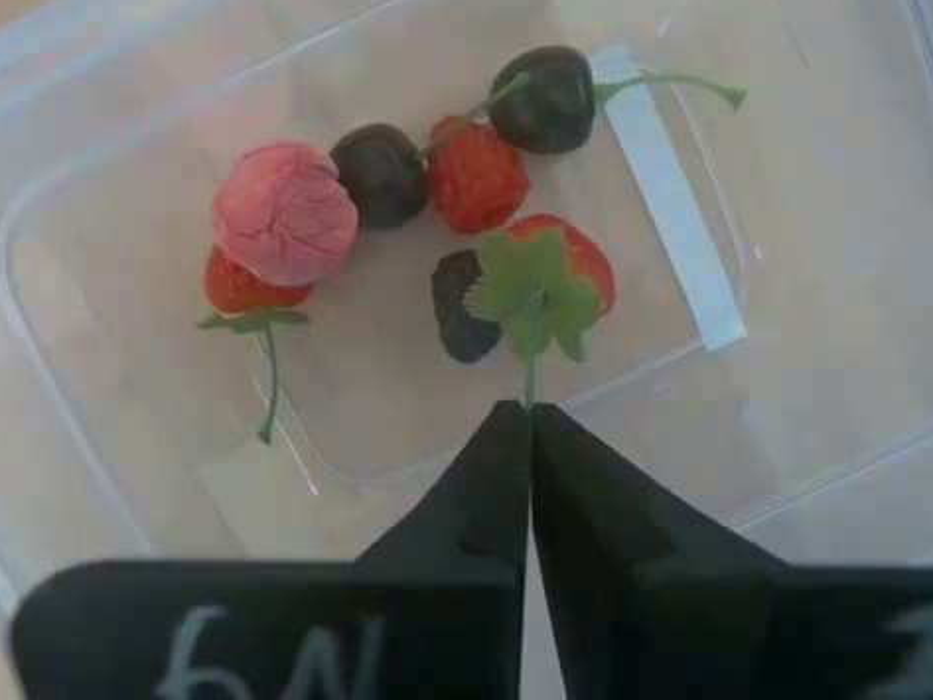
A hand sweeping in sideways from the right side of the frame would come level with which one first, the dark berry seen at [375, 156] or the strawberry seen at [235, 288]?
the dark berry
If a laser pointer's dot moved from the strawberry seen at [235, 288] to the dark berry on a screen displaying this picture, would it travel left or right?
right
In a top-to-bottom list of what's in the photo, would the strawberry seen at [235, 288] be placed after the dark berry?
yes
